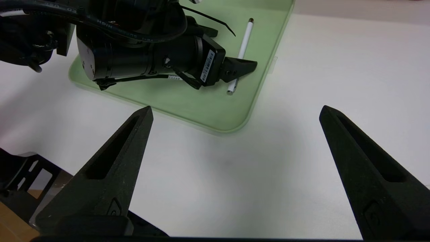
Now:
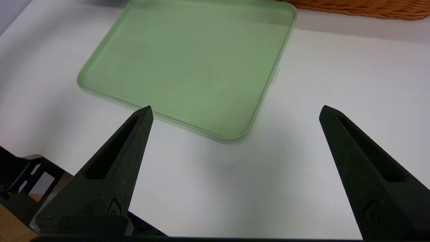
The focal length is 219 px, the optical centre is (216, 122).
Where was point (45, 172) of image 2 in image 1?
[43, 169]
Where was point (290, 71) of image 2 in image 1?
[289, 60]
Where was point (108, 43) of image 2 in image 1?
hidden
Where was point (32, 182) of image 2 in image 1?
[31, 178]
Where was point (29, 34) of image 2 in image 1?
hidden
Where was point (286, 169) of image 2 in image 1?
[285, 162]
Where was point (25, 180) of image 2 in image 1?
[23, 178]
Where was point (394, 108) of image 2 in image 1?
[397, 95]
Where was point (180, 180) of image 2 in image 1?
[177, 176]
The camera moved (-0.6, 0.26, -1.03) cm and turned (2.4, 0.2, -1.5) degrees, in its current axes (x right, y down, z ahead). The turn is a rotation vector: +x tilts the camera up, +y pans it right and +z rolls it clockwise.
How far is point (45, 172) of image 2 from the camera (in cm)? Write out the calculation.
Match in image 1: (43, 169)
Lens distortion: small
Without the rotation = (43, 169) rotated by (-2.4, -0.2, 1.5) degrees = (39, 174)
Parallax in x = 39 - 45 = -6 px, too small to triangulate
Depth by eye ~ 52.3 cm
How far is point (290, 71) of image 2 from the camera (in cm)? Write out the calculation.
Match in image 1: (289, 60)
Lens distortion: small
Without the rotation = (289, 60) rotated by (-2.4, -0.2, 1.5) degrees = (289, 72)
Parallax in x = 289 - 290 = -1 px, too small to triangulate
Depth by eye ~ 33.1 cm
